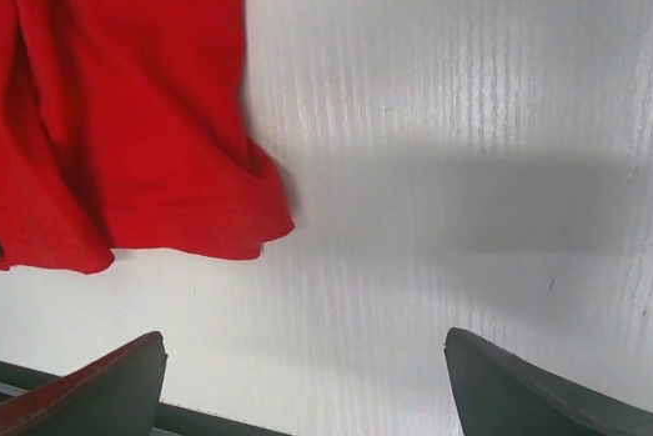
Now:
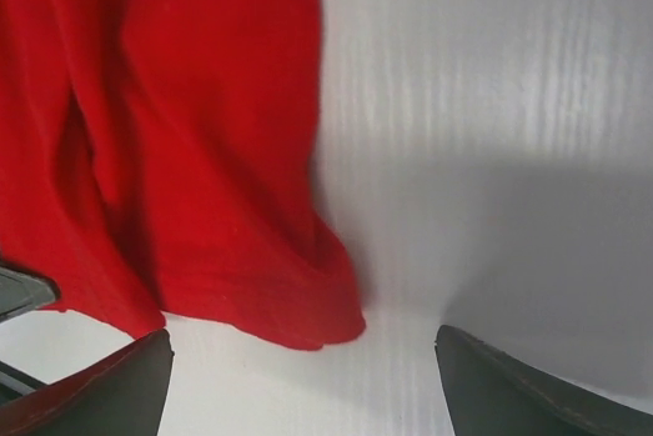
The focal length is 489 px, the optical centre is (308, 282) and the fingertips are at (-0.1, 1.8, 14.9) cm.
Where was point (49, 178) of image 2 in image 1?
out of view
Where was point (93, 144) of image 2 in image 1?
[39, 87]
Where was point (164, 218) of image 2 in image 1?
[110, 156]
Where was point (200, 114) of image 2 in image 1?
[143, 51]
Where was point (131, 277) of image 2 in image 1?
[82, 215]
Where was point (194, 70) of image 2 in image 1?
[135, 11]
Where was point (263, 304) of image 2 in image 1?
[207, 220]
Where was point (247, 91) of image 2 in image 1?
[185, 30]
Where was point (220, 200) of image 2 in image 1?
[164, 129]
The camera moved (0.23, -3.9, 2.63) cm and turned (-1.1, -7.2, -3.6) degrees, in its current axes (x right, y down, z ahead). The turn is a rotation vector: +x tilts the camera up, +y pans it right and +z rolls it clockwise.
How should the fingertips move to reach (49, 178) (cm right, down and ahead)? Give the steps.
Match in image 1: out of view, so can't triangulate
Depth by eye ≈ 18.8 cm
Right of the camera ≈ -10.1 cm
Down from the camera ≈ -4.1 cm
Offset = (right, down, depth) − fingertips = (-10.1, -4.1, 18.8) − (-0.1, 1.8, 14.9) = (-10.0, -5.9, 3.9) cm
If I closed now, would that point be between the fingertips? no
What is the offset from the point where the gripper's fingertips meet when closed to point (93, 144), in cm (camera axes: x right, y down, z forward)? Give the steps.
Match in image 1: (39, 87)
Lens distortion: small
Without the rotation = (39, 87) rotated by (1.1, 7.2, 3.6) degrees = (125, 74)
Shift in y = 74 − 144 = -70 px
Pixels from centre = 74 − 282 = -208 px
Depth = (focal length × move down − pixels from centre × move ahead) ÷ shift = (489 × (-3.9) − (-208) × 2.63) ÷ (-70) = (-1907.1 − (-547.04)) ÷ (-70) = -1360.06 ÷ (-70) = 19.4 cm
Right of the camera = (x − centre x) × depth ÷ focal length = (93 − 308) × 19.4 ÷ 489 = -8.5 cm
Down from the camera = (y − centre y) × depth ÷ focal length = (144 − 282) × 19.4 ÷ 489 = -5.5 cm
Offset = (right, down, depth) − fingertips = (-8.5, -5.5, 19.4) − (-0.1, 1.8, 14.9) = (-8.4, -7.3, 4.5) cm
If I closed now, would that point be between the fingertips? no
